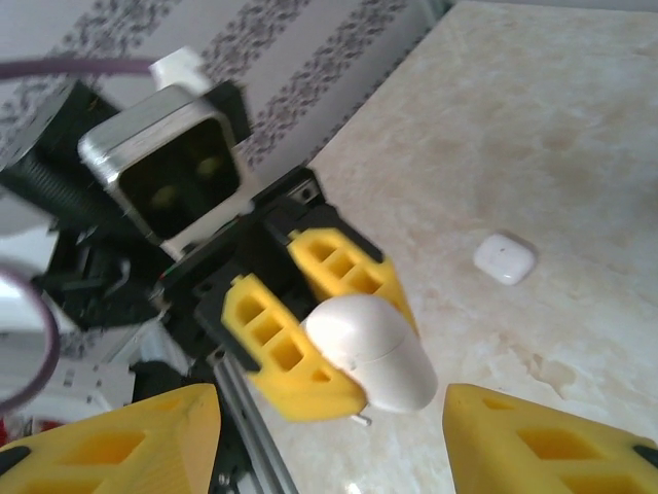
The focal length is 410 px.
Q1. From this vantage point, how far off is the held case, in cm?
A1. 12.4 cm.

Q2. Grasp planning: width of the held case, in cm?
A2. 2.7 cm.

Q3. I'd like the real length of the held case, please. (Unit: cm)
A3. 4.8 cm.

